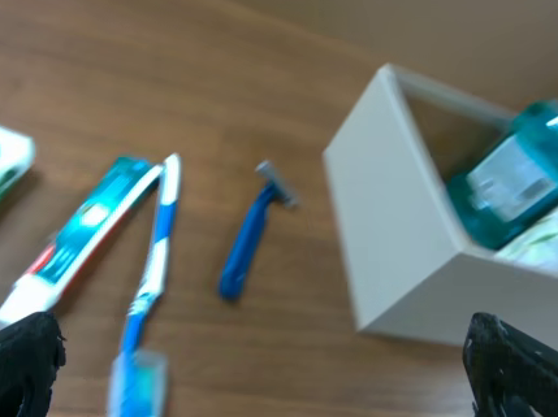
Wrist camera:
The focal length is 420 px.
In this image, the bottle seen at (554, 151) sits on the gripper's right.
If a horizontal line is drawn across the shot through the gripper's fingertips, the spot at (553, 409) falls below it.
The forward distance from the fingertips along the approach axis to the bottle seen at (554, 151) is 25.3 cm.
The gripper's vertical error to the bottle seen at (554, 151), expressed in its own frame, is 5.5 cm down.
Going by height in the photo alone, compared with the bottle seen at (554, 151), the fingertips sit lower.
